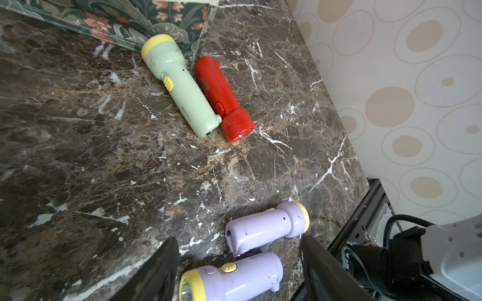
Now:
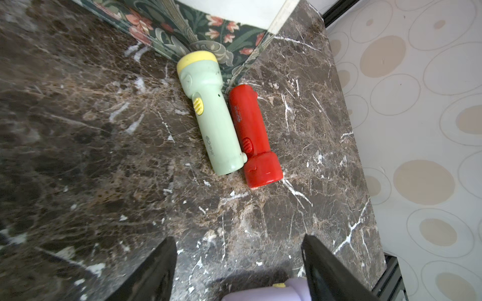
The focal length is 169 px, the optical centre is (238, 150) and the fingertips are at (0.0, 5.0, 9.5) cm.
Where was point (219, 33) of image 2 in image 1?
[168, 15]
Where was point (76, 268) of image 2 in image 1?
[109, 221]
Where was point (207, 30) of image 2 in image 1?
[157, 14]
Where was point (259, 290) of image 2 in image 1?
[254, 215]
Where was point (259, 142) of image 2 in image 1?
[229, 103]
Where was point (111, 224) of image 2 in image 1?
[125, 188]
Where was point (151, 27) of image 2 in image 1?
[109, 26]
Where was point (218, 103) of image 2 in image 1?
[184, 76]
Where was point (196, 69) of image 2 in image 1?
[158, 52]
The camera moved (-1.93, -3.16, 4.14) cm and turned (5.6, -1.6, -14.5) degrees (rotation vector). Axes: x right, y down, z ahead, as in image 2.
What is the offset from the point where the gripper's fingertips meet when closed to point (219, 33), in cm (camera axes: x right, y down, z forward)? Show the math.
Match in image 1: (168, 15)
Lens distortion: small, but non-square pixels can throw off triangulation
Depth ≈ 16.1 cm
Right of the camera ≈ -1.8 cm
Down from the camera ≈ -10.4 cm
From the fingertips = (right, down, depth) - fingertips = (-1.8, -10.4, 16.1) - (0.0, 5.0, 9.5) = (-1.8, -15.4, 6.6) cm
Would the fingertips close on that exact spot? no
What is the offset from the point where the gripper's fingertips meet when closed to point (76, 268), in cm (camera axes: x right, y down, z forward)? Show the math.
Match in image 1: (109, 221)
Lens distortion: small
Corrected for the turn = (109, 221) rotated by (-5.6, 1.6, 14.5) degrees = (96, 204)
Shift in y = 204 - 268 = -64 px
Pixels from centre = 204 - 150 = 54 px
Depth = (focal length * move down - pixels from centre * move ahead) / shift = (169 * (-3.16) - 54 * 4.14) / (-64) = (-534.04 - 223.56) / (-64) = -757.6 / (-64) = 11.8 cm
Right of the camera ≈ -11.3 cm
Down from the camera ≈ 7.8 cm
From the fingertips = (right, down, depth) - fingertips = (-11.3, 7.8, 11.8) - (0.0, 5.0, 9.5) = (-11.3, 2.8, 2.3) cm
Would the fingertips close on that exact spot? no
